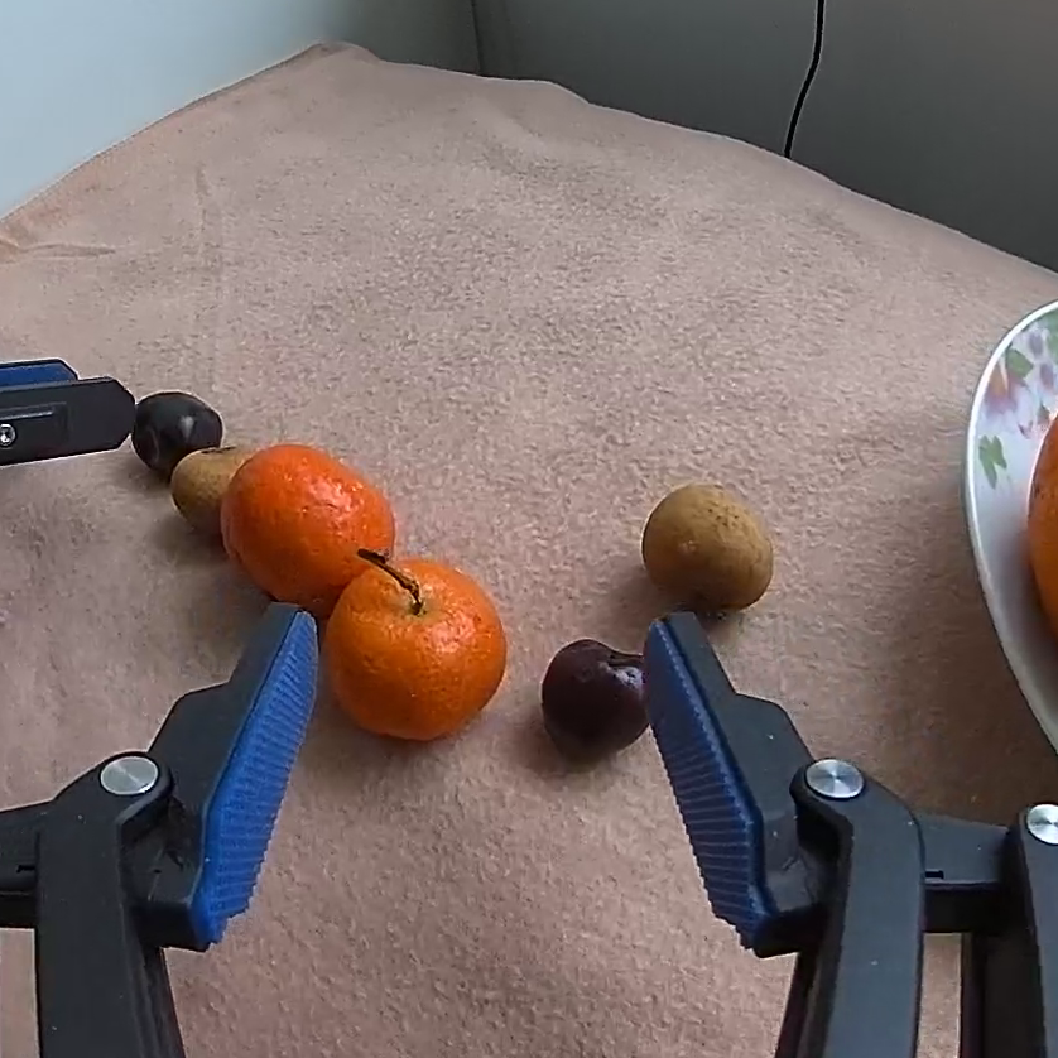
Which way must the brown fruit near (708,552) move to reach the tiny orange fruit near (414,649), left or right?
left
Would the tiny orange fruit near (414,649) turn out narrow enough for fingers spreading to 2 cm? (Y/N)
N
